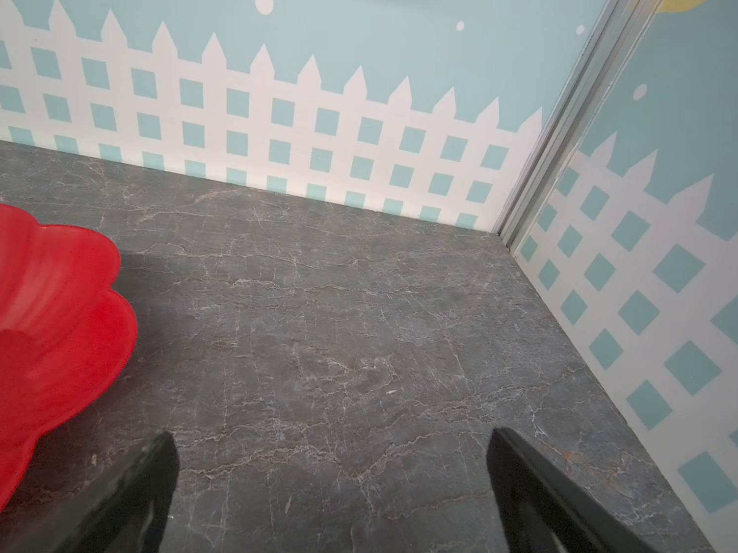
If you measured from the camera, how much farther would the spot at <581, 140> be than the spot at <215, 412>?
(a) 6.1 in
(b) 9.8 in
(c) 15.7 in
b
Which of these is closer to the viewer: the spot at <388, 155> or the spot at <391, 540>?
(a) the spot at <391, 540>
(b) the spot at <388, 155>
a
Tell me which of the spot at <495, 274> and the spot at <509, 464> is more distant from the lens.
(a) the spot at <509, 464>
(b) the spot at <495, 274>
b
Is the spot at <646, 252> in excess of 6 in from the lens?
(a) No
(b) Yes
b
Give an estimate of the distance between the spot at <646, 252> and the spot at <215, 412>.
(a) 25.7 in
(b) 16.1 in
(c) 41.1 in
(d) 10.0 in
b
